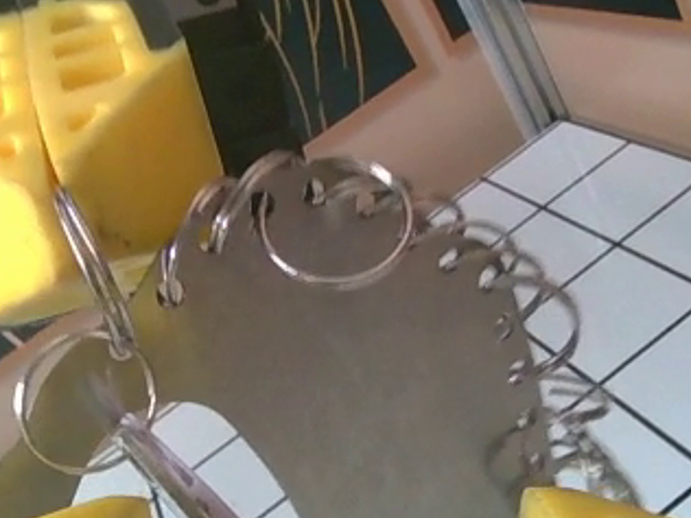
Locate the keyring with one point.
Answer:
(383, 409)

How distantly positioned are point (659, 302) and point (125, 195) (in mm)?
527

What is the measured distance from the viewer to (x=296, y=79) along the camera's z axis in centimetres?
80.4

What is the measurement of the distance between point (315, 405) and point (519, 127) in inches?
32.05

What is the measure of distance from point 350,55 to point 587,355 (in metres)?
0.378

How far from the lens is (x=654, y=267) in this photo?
2.020ft

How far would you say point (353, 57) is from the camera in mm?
814

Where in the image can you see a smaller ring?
(82,394)

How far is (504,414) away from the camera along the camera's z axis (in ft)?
0.444

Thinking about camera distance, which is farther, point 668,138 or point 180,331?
point 668,138

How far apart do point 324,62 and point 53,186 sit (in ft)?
2.349

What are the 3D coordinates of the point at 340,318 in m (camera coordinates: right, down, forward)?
(-0.001, 0.008, 0.120)

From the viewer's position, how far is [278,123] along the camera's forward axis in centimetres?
19.8

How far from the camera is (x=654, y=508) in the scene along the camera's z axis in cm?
47.1

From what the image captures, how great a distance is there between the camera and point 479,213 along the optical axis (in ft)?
2.585

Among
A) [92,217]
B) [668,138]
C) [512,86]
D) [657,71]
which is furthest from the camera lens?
[512,86]

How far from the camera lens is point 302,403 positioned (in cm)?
12.5

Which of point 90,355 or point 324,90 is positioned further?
point 324,90

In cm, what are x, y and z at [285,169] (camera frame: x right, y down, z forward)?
(-0.8, -1.2, 11.6)
